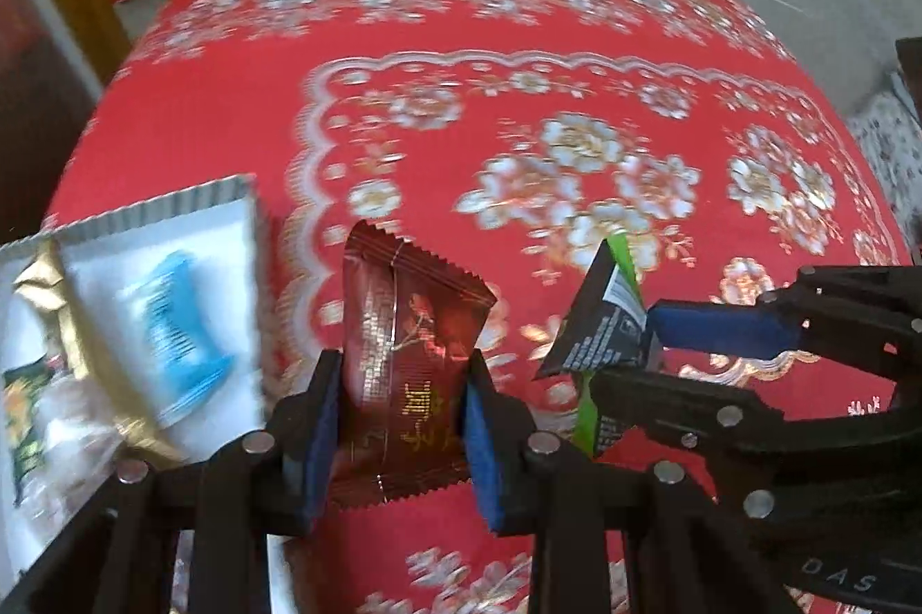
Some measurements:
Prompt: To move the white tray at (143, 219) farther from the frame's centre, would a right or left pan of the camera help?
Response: Right

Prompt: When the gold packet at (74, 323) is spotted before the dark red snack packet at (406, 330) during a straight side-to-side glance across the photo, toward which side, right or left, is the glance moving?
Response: Right

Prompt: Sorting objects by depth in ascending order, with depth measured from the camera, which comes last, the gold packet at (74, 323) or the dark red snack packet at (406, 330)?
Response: The gold packet

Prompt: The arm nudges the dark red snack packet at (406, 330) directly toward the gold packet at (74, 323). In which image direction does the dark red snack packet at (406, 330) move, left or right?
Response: Left

